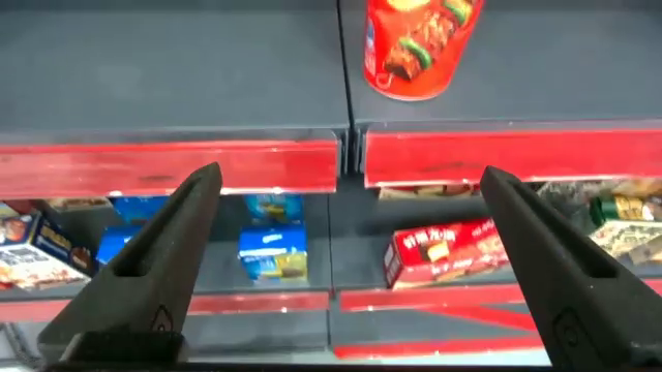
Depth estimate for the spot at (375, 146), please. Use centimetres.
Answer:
22.8 centimetres
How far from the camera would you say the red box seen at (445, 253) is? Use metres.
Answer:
0.494 metres
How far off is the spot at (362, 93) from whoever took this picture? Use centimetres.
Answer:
24.3 centimetres
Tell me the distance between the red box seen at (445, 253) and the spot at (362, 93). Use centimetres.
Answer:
33.5 centimetres
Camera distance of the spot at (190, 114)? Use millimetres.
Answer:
235 millimetres
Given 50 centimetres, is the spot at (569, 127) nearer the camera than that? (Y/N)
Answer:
Y
